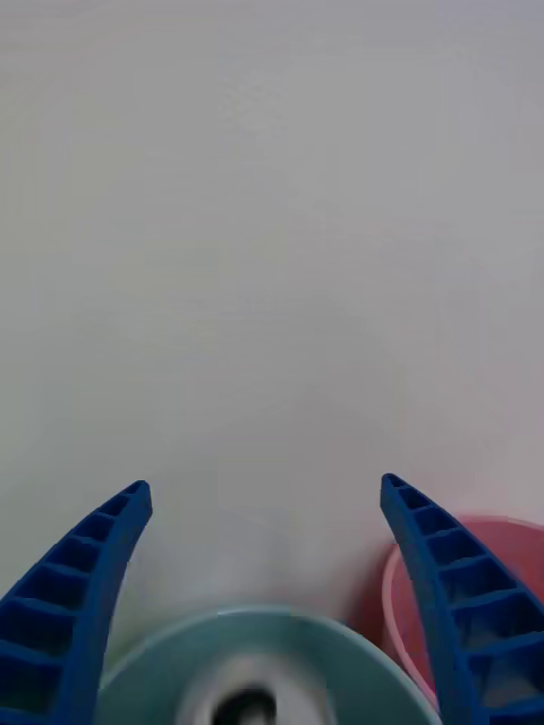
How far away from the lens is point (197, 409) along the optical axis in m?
0.208

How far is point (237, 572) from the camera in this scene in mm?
251

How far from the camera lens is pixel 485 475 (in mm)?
307

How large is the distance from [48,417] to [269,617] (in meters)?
0.157

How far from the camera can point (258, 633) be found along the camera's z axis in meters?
0.241

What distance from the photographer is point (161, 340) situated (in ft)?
0.624

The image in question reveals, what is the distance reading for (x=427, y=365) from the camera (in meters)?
0.253

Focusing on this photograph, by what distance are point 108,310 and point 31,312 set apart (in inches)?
1.09

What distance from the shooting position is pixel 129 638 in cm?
23.7

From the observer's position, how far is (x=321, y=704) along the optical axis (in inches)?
9.04

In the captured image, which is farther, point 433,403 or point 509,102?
point 433,403

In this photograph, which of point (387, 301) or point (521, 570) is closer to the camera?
point (387, 301)

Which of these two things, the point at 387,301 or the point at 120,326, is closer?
the point at 120,326

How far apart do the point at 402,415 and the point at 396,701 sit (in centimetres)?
14.0

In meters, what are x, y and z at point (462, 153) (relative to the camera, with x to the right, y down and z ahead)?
(0.093, -0.103, 0.214)

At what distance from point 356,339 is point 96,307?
12.5 centimetres

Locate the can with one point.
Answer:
[243, 708]

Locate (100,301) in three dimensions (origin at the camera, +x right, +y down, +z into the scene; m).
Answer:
(-0.067, -0.025, 0.176)
